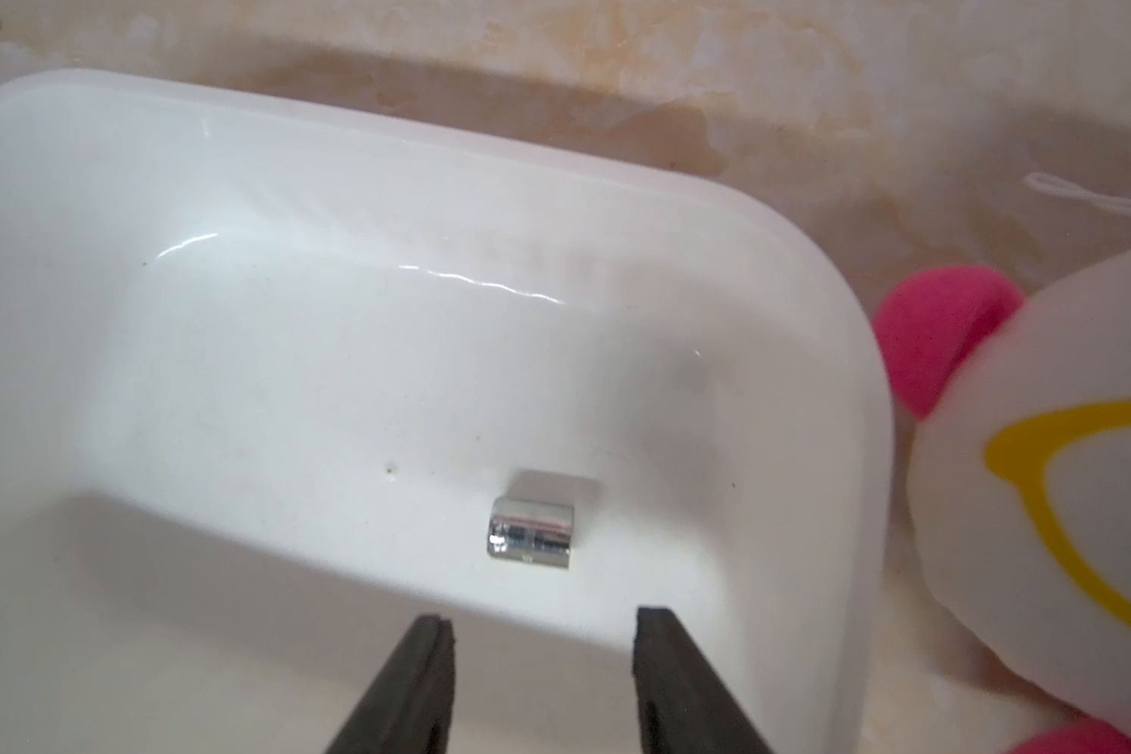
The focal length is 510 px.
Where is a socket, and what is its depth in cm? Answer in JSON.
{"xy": [533, 533], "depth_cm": 15.7}
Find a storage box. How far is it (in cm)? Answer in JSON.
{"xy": [43, 231], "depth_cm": 16.0}
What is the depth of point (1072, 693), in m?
0.111
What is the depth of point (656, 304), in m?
0.157
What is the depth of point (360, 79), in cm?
19.5
